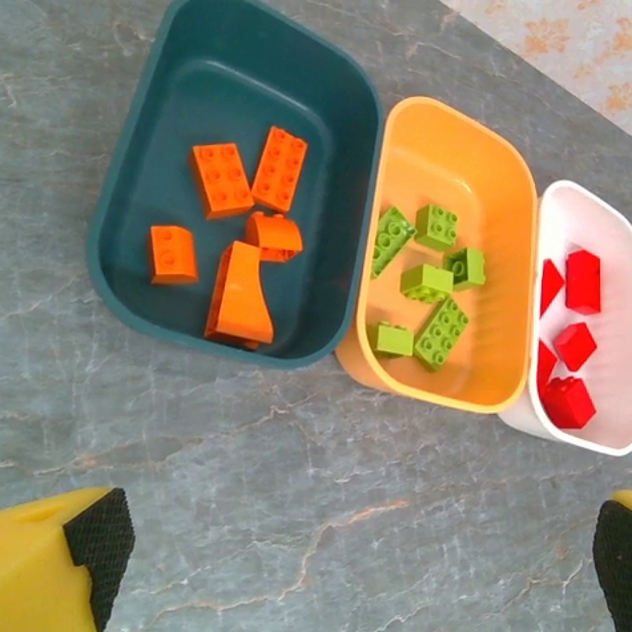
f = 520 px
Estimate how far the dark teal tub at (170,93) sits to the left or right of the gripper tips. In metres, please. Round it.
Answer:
To line the gripper up with the dark teal tub at (170,93), it needs to move 0.14 metres to the left.
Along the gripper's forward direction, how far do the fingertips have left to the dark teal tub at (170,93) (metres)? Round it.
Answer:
To be level with the dark teal tub at (170,93), the gripper must still advance 0.34 metres.
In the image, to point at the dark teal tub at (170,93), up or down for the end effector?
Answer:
In the camera picture, the jaws need to travel toward the dark teal tub at (170,93) by going up.
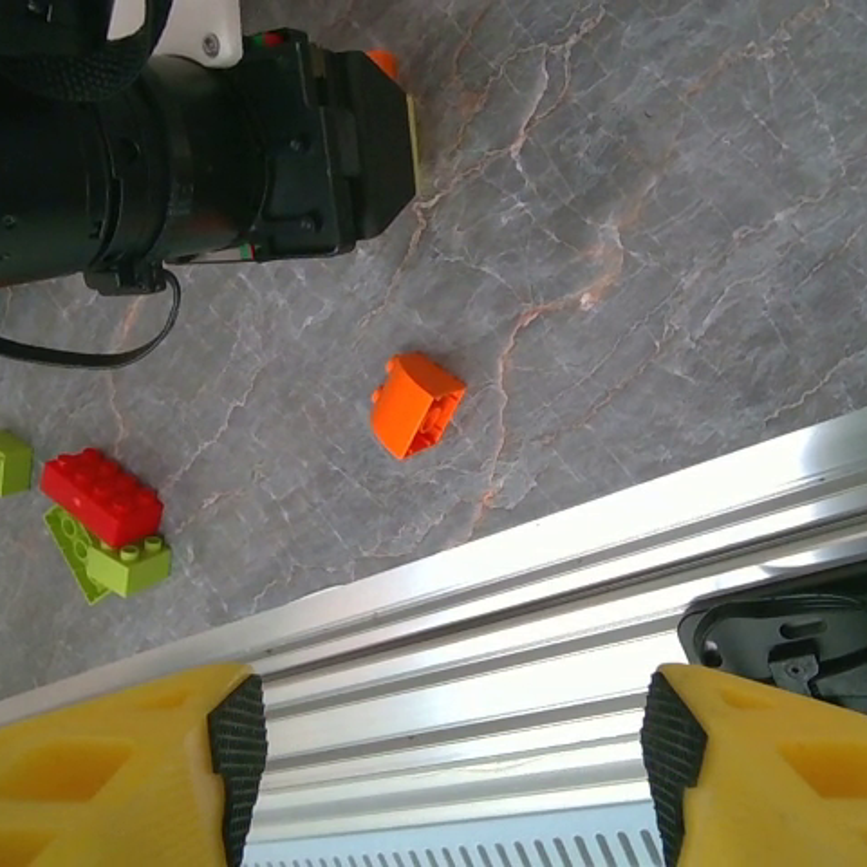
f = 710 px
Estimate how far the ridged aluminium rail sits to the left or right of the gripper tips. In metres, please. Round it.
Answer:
To line the gripper up with the ridged aluminium rail, it needs to move 0.06 metres to the right.
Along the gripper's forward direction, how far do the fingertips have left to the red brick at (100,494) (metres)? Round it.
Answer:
To be level with the red brick at (100,494), the gripper must still advance 0.26 metres.
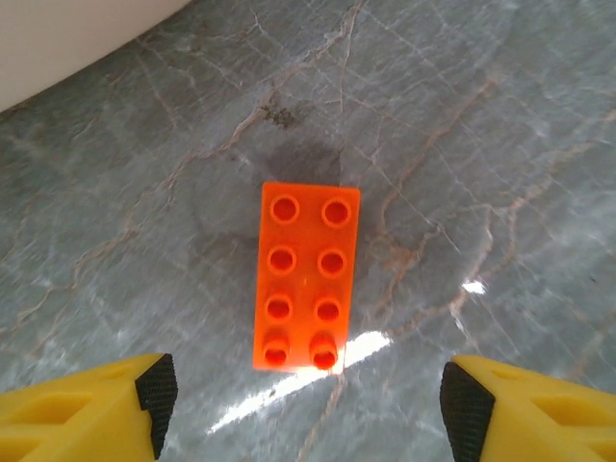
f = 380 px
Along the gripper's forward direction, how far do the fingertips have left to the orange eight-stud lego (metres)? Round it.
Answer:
To be level with the orange eight-stud lego, the gripper must still advance 0.04 metres.
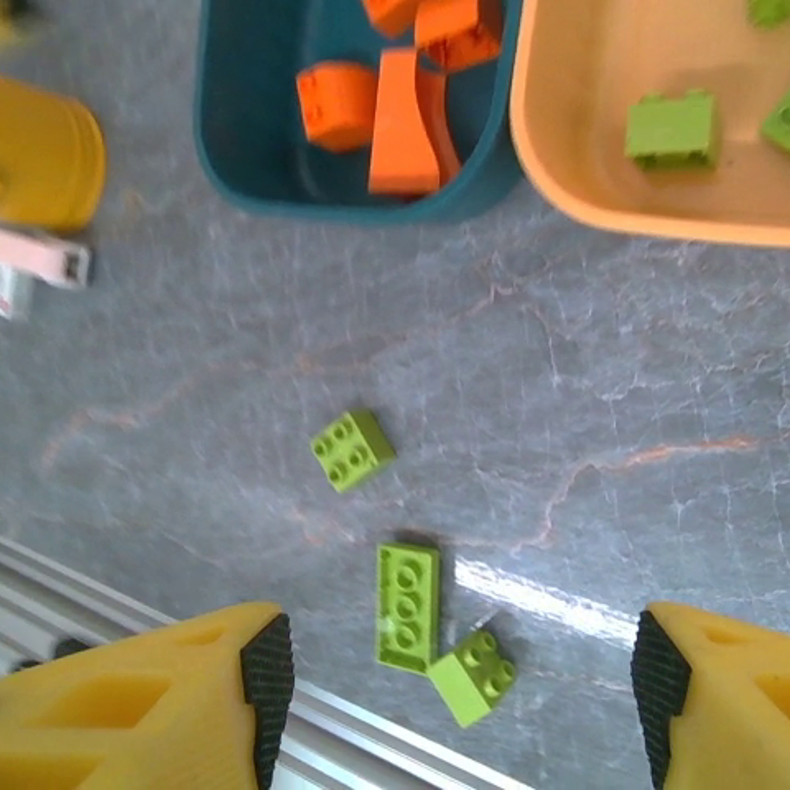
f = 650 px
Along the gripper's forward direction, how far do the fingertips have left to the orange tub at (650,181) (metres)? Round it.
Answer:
To be level with the orange tub at (650,181), the gripper must still advance 0.22 metres.
